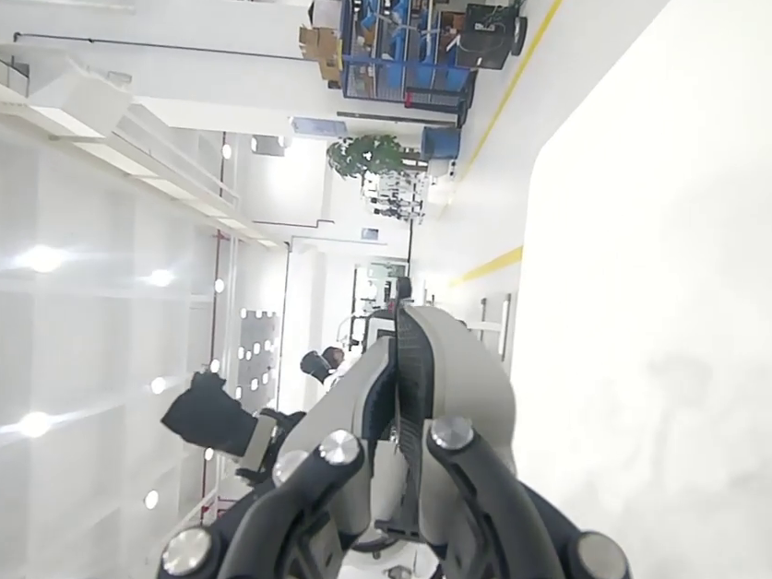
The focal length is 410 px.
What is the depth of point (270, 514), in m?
0.073
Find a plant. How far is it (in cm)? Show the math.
Pixel: (369, 153)
Edges: (328, 161), (405, 150)
Apparent size = sqrt((405 - 328)^2 + (161 - 150)^2) = 78 px
Physical size ≈ 105.4 cm
Depth = focal length * physical size / apparent size = 410 * 105.4 / 78 = 554.0 cm
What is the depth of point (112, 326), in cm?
521.3
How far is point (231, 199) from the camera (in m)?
7.117
